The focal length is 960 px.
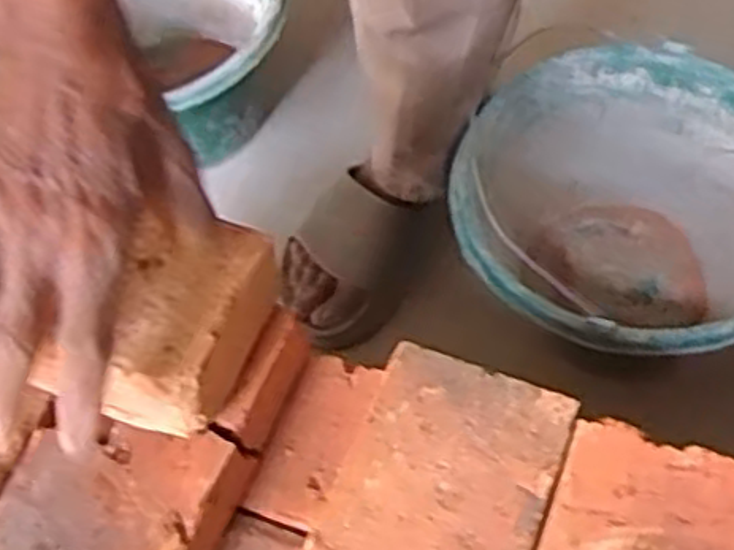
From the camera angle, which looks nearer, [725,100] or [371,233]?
[725,100]

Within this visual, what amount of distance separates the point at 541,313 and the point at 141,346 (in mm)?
332

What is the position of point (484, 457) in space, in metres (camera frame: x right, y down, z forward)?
(0.056, 0.087, 0.454)

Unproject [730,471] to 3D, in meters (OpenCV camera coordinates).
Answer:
(0.168, 0.091, 0.433)

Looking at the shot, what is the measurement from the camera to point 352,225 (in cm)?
86.9

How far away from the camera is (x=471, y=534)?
0.438 meters

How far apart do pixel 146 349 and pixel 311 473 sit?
12.3 centimetres

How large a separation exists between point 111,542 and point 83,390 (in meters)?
0.106

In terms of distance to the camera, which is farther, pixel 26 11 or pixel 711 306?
pixel 711 306

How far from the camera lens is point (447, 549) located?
0.436 metres

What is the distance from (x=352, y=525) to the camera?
17.60 inches

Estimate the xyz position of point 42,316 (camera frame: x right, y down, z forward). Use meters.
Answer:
(-0.130, 0.017, 0.391)

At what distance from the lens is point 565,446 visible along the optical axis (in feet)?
1.478

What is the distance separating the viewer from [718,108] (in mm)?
766

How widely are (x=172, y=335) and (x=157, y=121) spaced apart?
10.0cm

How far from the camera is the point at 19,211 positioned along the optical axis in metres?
0.382

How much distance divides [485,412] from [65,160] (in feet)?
0.728

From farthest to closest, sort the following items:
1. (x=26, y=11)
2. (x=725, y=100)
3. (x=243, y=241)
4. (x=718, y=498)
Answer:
(x=725, y=100), (x=243, y=241), (x=718, y=498), (x=26, y=11)

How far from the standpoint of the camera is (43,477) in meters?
0.474

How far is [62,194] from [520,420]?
230 millimetres

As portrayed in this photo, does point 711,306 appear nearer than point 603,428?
No

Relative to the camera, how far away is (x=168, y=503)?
46.4 centimetres

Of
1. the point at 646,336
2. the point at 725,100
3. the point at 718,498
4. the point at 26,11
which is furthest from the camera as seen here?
the point at 725,100
